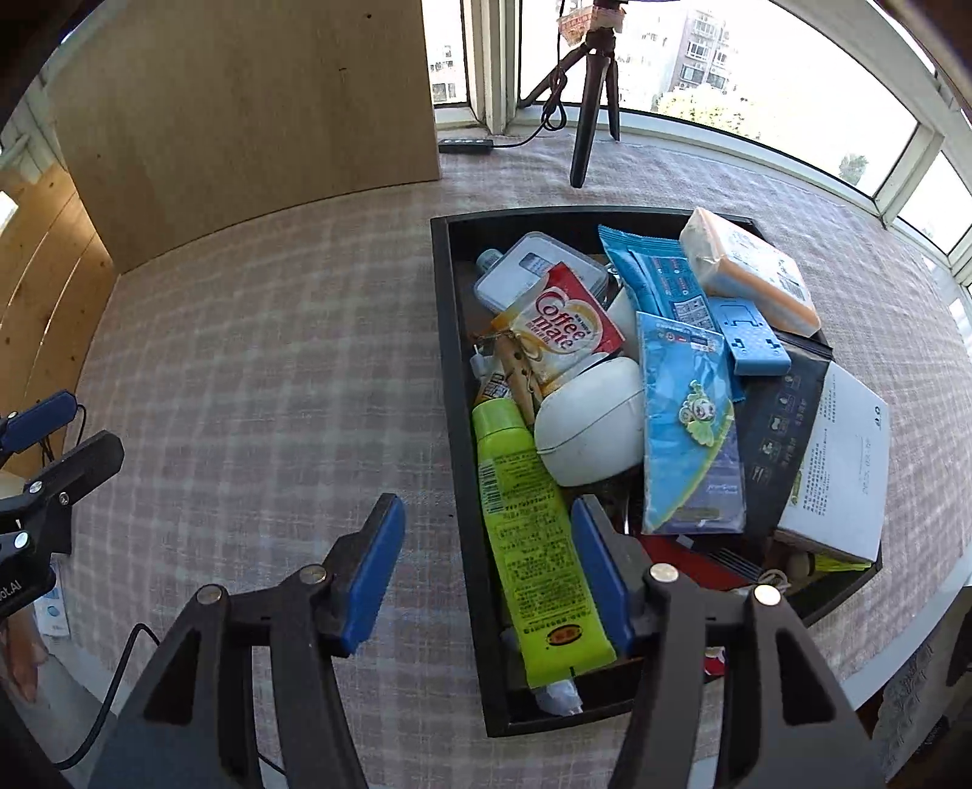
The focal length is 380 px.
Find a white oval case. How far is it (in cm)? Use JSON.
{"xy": [593, 428], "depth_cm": 15.5}
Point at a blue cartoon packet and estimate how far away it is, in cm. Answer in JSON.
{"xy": [690, 425], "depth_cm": 14.8}
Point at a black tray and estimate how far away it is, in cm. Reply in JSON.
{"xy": [453, 389], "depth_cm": 20.3}
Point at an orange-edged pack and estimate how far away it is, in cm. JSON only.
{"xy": [748, 280], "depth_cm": 18.7}
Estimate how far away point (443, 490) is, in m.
0.228
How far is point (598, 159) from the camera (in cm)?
35.8
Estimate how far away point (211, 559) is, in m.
0.206
